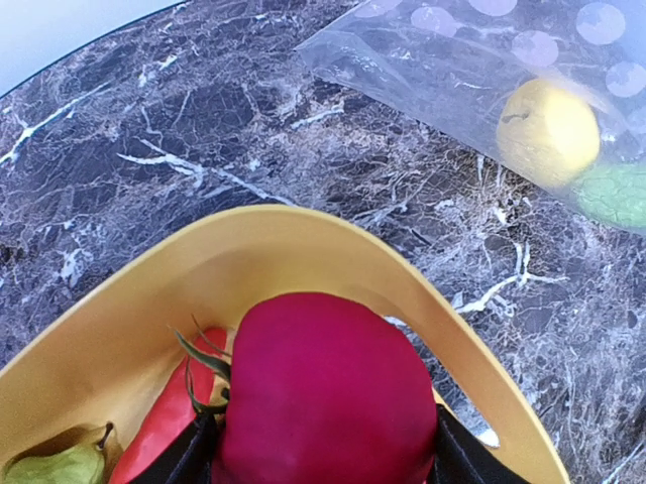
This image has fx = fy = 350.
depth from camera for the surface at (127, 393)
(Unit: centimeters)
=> 19
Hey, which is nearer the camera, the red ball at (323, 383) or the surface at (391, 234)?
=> red ball at (323, 383)
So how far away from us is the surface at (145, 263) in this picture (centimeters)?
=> 10
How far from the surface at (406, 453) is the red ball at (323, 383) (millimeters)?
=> 28
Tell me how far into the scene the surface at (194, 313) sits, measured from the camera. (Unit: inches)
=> 6
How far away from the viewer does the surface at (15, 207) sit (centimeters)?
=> 23
